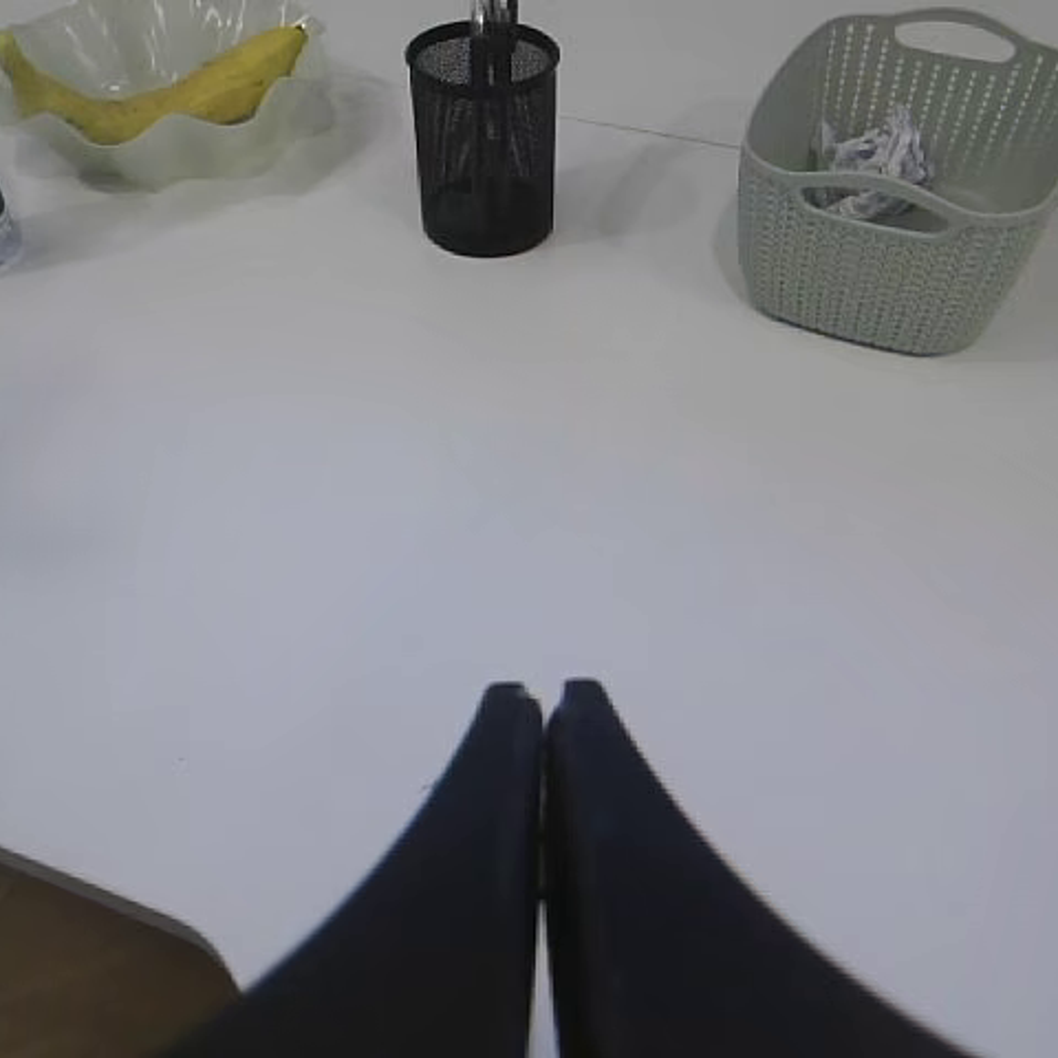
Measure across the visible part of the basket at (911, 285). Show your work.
True span: about 15.7 cm
Edge pixels: (750, 123), (1045, 221)
Span in pixels = sqrt((1045 - 750)^2 + (221 - 123)^2) = 311 px
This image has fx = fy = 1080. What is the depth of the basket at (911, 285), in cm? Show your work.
Distance from the camera = focal length * true span / span in pixels = 1080 * 15.7 / 311 = 54.5 cm
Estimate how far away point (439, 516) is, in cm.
47.5
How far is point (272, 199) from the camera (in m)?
0.66
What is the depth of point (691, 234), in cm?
63.9
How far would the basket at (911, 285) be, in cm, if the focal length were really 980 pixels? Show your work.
Distance from the camera = focal length * true span / span in pixels = 980 * 15.7 / 311 = 49.5 cm
